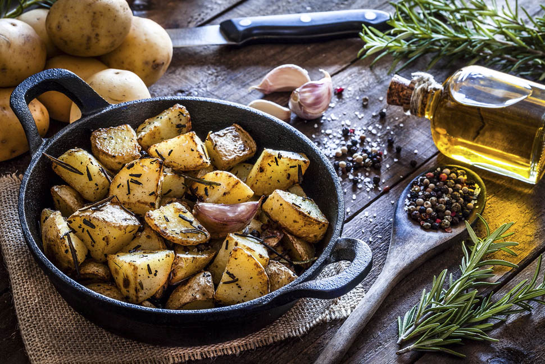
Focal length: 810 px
1. Depth estimate for the kitchen knife at [281, 27], please.
Maybe 58 cm.
2. What depth would a depth sensor at the camera report for the garlic clove with purple skin at [282, 79]?
About 54 cm from the camera.
3. Tell me if the roasted potato chunk at [104, 228] is nearer to the camera than 70 cm.
Yes.
4. How far from the camera would you say the black pan handle at [339, 280] is?
Somewhere near 36 cm.
5. Is the spot at [532, 90] at less than 20 cm from the camera?
No.
6. depth from camera for the raw potato at [114, 88]
About 48 cm from the camera.
7. is the spot at [352, 44] further away than 97 cm from cam
No.
8. What is the depth value of the spot at [32, 49]?
About 48 cm from the camera.
